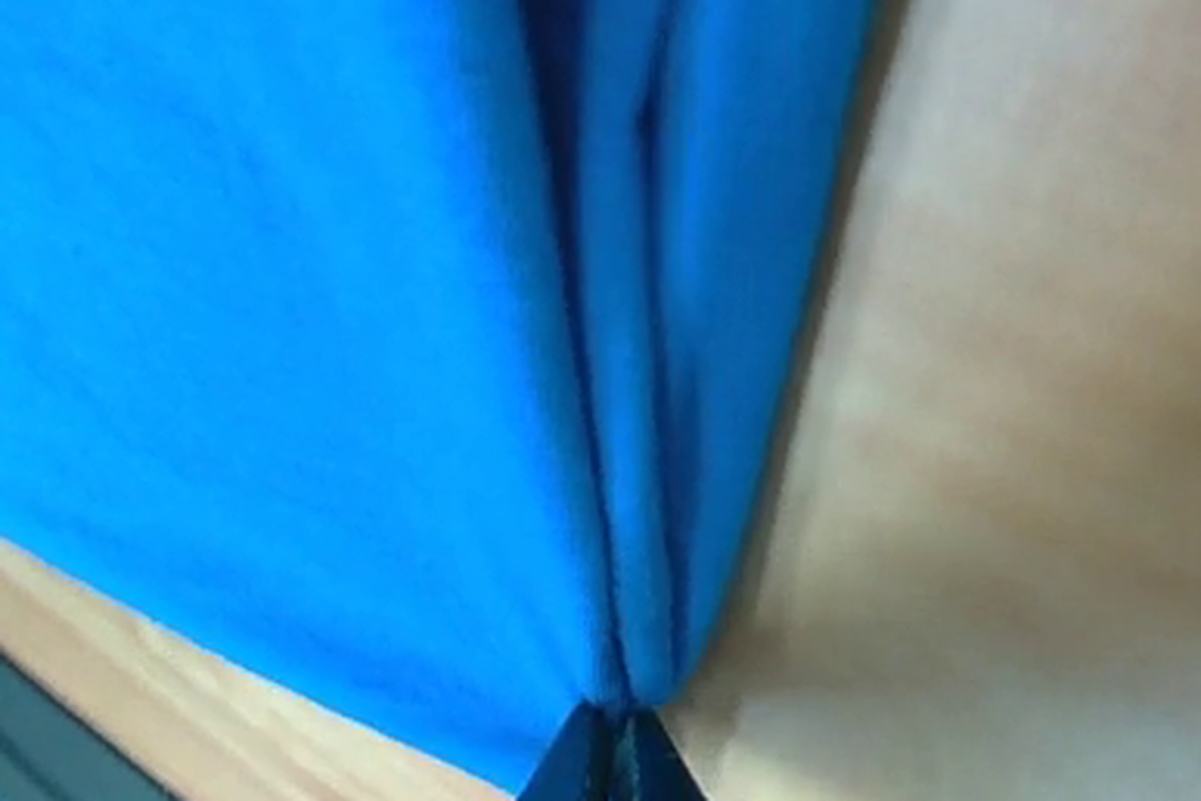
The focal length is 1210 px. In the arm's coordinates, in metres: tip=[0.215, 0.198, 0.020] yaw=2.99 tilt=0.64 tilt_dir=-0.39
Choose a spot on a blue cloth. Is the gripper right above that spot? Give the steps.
Blue cloth: pixel (299, 225)
Spot straight below the gripper: (642, 713)
Error right in the image ≈ -0.044 m
Error up in the image ≈ 0.055 m
Image right, in the arm's axes = (cos(yaw), sin(yaw)) = (cos(2.99), sin(2.99)) = (-0.989, 0.151)
Image up, in the arm's axes = (-sin(yaw), cos(yaw)) = (-0.151, -0.989)
Move = error right × image right + error up × image up = -0.044 × (-0.989, 0.151) + 0.055 × (-0.151, -0.989) = (0.035, -0.061) m
New position = tip + move = (0.215, 0.198) + (0.035, -0.061) = (0.250, 0.137) m
Length of the move = √(0.035² + (-0.061)²) = 0.070 m
Lined up (within 0.02 m)? 0.070 ≥ 0.02, so no
